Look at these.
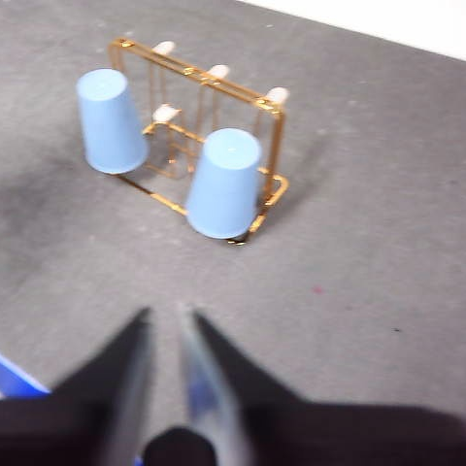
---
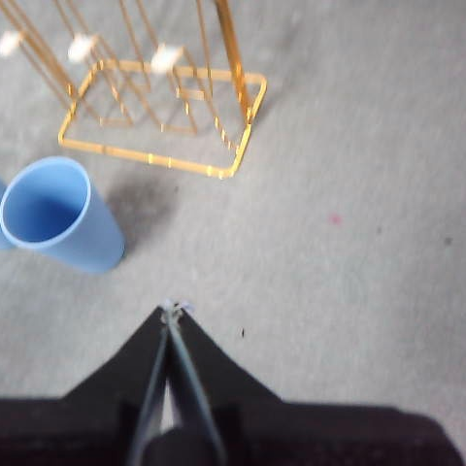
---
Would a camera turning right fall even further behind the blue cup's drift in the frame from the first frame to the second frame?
yes
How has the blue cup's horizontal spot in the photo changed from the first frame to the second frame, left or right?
left
